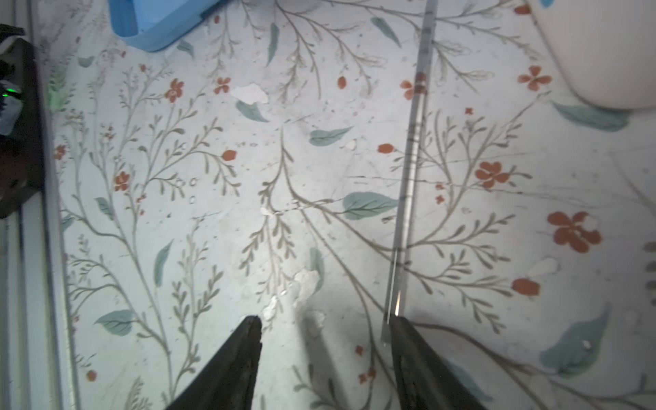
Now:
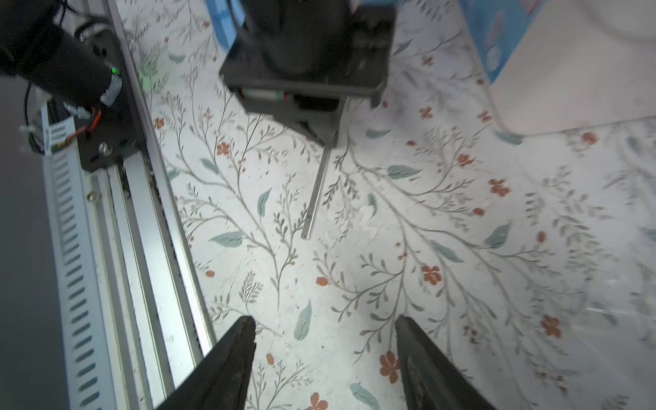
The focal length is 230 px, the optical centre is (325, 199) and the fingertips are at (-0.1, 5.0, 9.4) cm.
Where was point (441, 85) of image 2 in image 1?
[444, 30]
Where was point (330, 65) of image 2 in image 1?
out of view
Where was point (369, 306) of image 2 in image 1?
out of view
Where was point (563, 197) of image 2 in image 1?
out of view
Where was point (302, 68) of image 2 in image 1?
out of view
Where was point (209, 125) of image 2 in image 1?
[110, 148]
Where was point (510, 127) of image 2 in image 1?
[589, 96]
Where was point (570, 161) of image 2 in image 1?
out of view
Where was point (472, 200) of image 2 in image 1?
[510, 261]
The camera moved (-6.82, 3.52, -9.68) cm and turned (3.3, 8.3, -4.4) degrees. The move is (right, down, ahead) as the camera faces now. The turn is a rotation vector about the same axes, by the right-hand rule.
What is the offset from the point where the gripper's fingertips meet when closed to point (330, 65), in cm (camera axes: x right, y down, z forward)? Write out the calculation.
Same point in image 1: out of view, so can't triangulate
Estimated depth ≈ 12.8 cm
Right of the camera ≈ 0.3 cm
Down from the camera ≈ -7.0 cm
From the fingertips = (right, down, depth) − fingertips = (0.3, -7.0, 12.8) − (-0.1, 5.0, 9.4) = (0.4, -12.0, 3.4) cm
Between the fingers? no
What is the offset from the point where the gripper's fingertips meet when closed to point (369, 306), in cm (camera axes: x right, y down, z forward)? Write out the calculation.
Same point in image 1: out of view, so can't triangulate
Estimated depth ≈ 18.9 cm
Right of the camera ≈ 3.6 cm
Down from the camera ≈ 8.2 cm
From the fingertips = (right, down, depth) − fingertips = (3.6, 8.2, 18.9) − (-0.1, 5.0, 9.4) = (3.7, 3.2, 9.5) cm
Between the fingers? no
